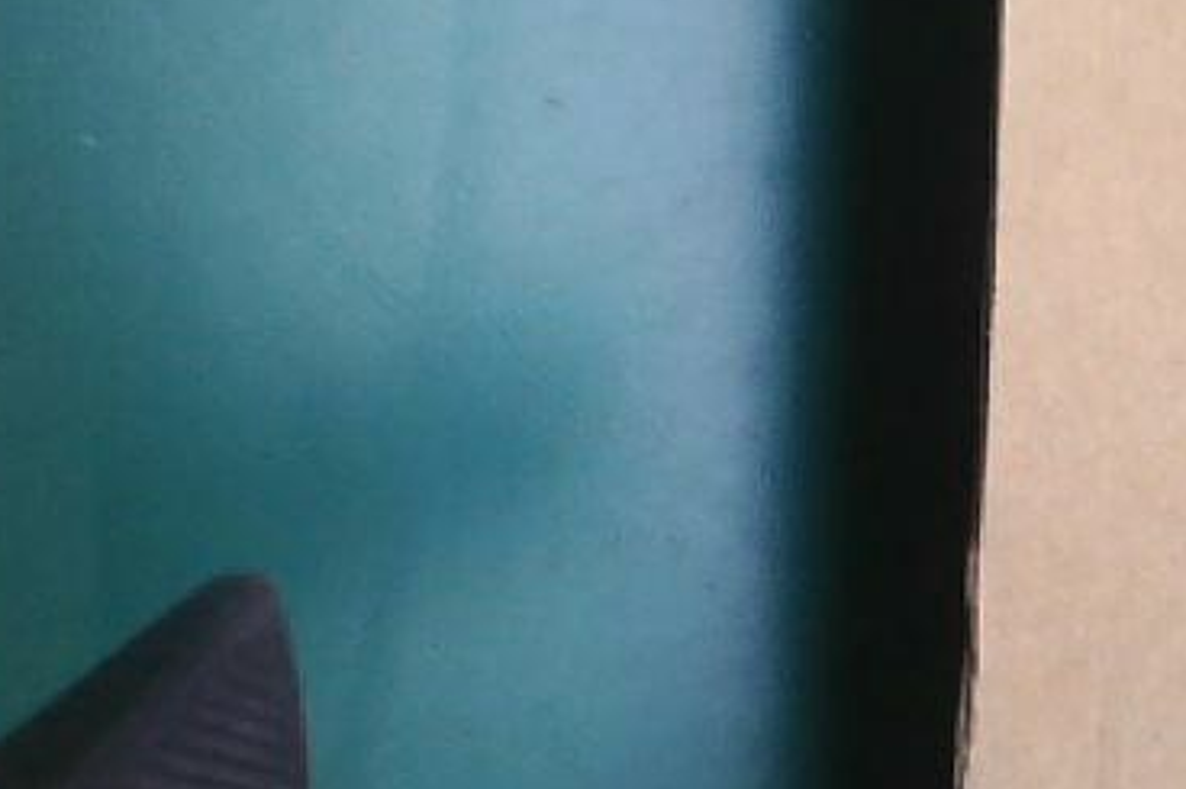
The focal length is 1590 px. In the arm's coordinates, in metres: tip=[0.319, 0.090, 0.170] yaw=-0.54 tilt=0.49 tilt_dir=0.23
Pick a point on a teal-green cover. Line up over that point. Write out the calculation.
Teal-green cover: pixel (236, 143)
Spot straight below the gripper: (518, 481)
Error right in the image ≈ -0.034 m
Error up in the image ≈ 0.045 m
Image right, in the arm's axes = (cos(yaw), sin(yaw)) = (cos(-0.54), sin(-0.54)) = (0.858, -0.514)
Image up, in the arm's axes = (-sin(yaw), cos(yaw)) = (0.514, 0.858)
Move = error right · image right + error up · image up = -0.034 · (0.858, -0.514) + 0.045 · (0.514, 0.858) = (-0.006, 0.056) m
Target = tip + move = (0.319, 0.090) + (-0.006, 0.056) = (0.313, 0.146) m
Length of the move = √((-0.006)² + 0.056²) = 0.056 m
Lined up before the move (within 0.02 m)? 0.056 ≥ 0.02, so no
